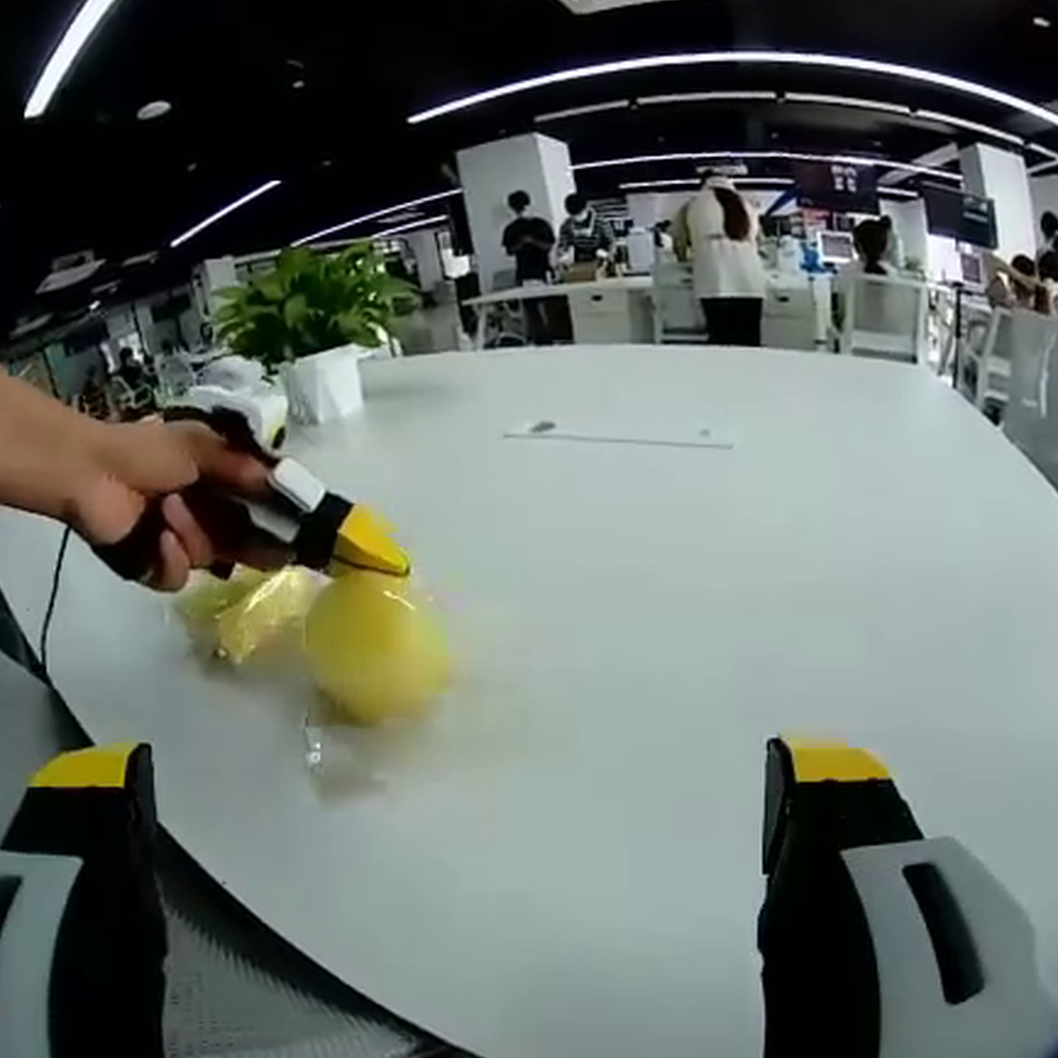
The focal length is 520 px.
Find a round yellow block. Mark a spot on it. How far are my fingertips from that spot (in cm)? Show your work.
Where the fingertips would meet: pixel (504, 732), depth: about 12.8 cm
Round yellow block: pixel (377, 653), depth: about 26.6 cm
Ahead = object depth - fingertip depth = 26.6 - 12.8 = 13.8 cm
Right of the fingertips: about -5.6 cm
Down from the fingertips: about 1.4 cm
Total distance = sqrt(ahead^2 + right^2 + down^2) = sqrt(13.8^2 + (-5.6)^2 + 1.4^2) = 15.0 cm
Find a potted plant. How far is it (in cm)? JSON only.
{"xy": [301, 318], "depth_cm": 77.3}
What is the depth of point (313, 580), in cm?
39.1
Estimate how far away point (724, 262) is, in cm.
208.8
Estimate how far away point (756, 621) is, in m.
0.284
